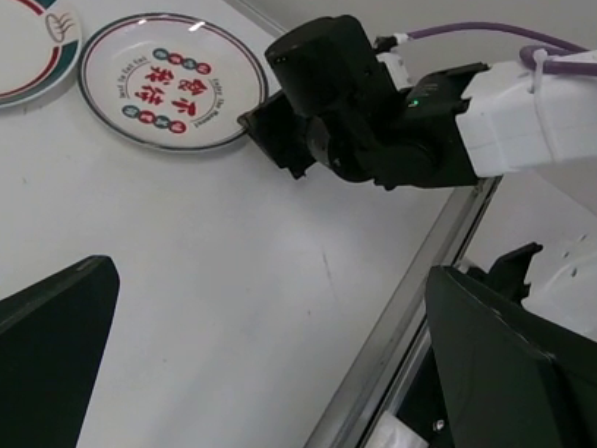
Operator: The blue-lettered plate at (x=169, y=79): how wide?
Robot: ~20.1 centimeters.
